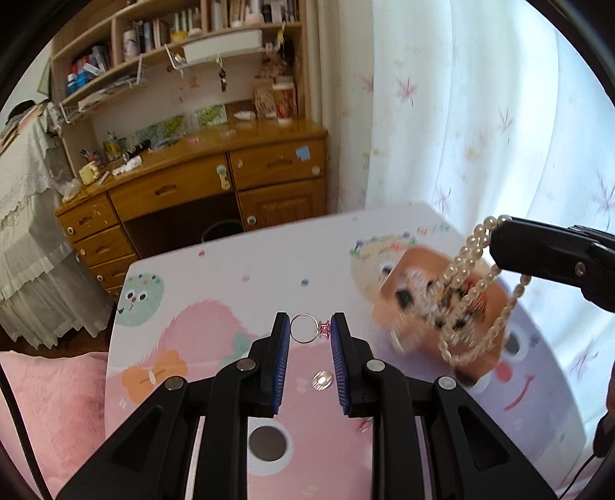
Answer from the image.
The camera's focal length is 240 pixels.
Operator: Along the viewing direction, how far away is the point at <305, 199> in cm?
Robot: 88.6 cm
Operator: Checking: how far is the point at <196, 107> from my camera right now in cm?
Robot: 93.5 cm
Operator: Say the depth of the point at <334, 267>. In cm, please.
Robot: 36.2 cm
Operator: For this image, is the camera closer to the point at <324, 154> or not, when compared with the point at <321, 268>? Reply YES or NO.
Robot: NO
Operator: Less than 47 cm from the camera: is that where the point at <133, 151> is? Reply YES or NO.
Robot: NO
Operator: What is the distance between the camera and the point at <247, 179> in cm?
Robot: 77.1 cm
